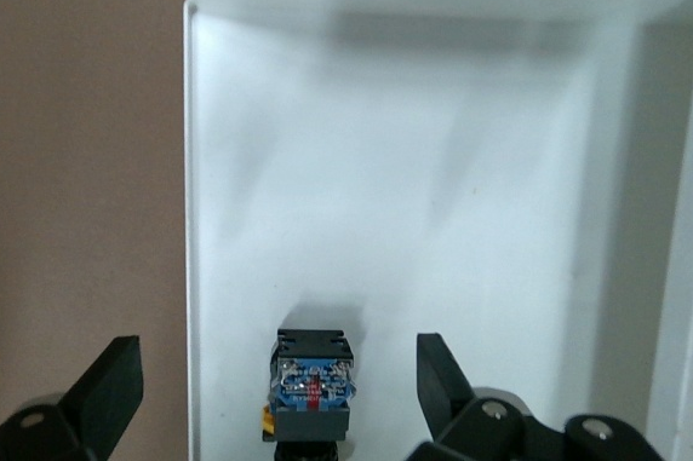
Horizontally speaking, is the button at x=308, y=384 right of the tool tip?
Yes.
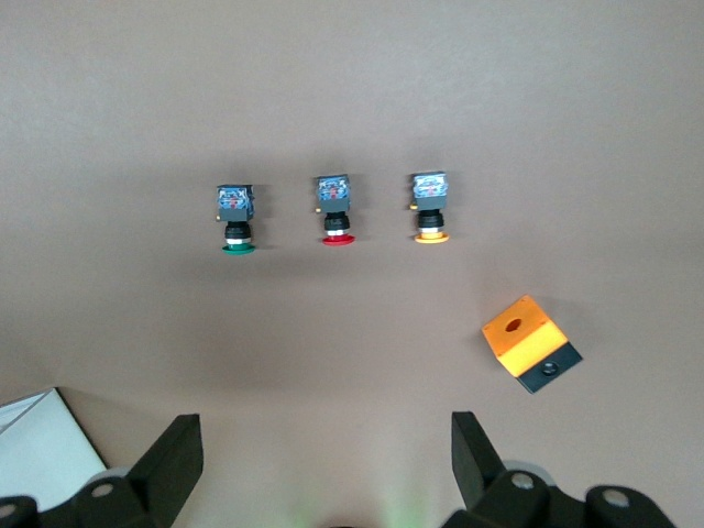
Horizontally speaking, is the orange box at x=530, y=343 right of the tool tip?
Yes.
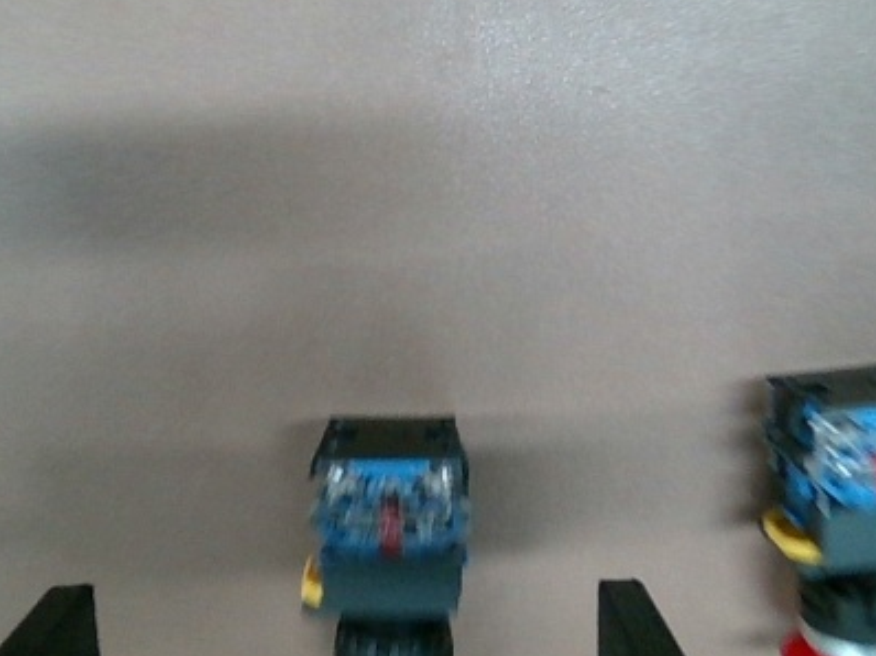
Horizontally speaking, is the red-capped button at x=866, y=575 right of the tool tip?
Yes.
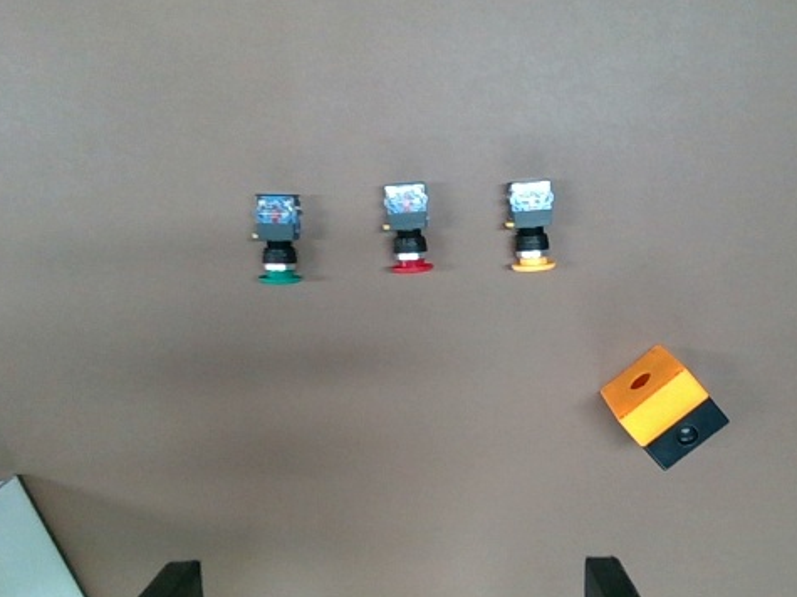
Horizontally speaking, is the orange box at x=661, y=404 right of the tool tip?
Yes.
